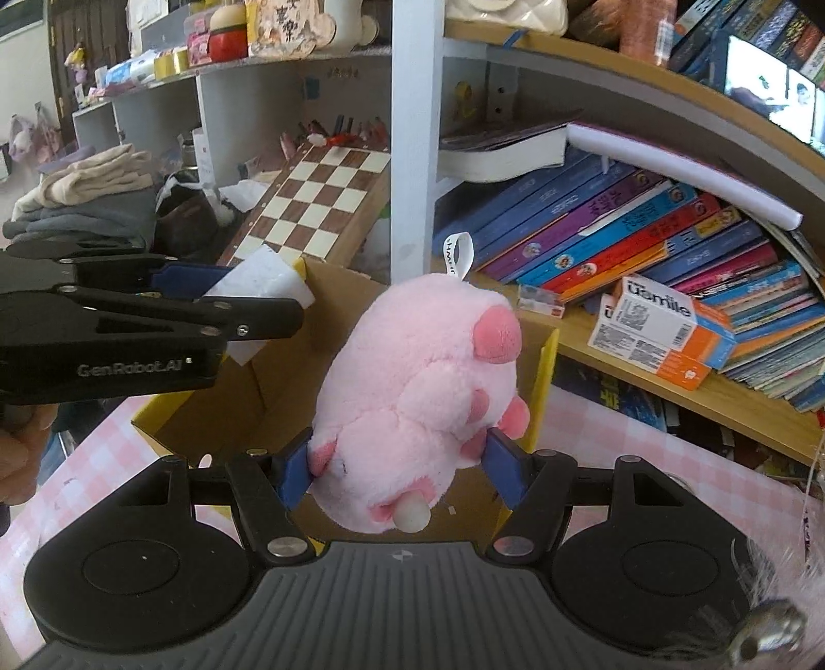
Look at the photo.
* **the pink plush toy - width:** 0.06 meters.
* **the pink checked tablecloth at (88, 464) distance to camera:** 0.29 meters.
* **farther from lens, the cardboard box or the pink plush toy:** The cardboard box.
